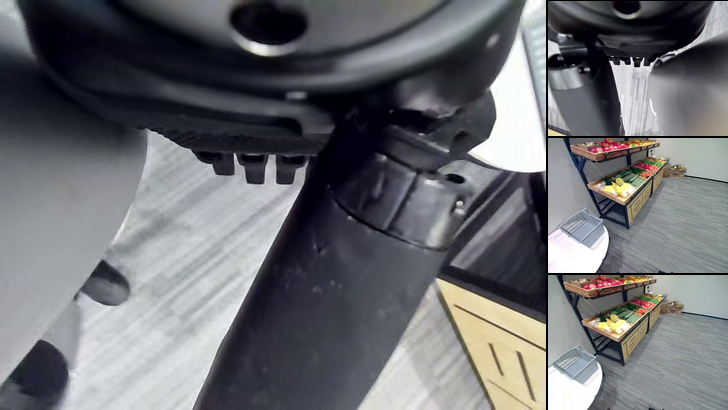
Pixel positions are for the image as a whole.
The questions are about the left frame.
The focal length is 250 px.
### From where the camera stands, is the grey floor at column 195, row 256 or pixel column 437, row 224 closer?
Pixel column 437, row 224.

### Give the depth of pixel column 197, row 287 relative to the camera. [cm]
65.4 centimeters.

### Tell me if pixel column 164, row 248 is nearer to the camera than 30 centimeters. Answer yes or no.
No.

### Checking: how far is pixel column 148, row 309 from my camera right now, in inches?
24.5 inches.

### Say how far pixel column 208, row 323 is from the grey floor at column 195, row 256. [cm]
19.0 centimeters.

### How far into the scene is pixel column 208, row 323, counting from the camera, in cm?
68.3 centimeters.

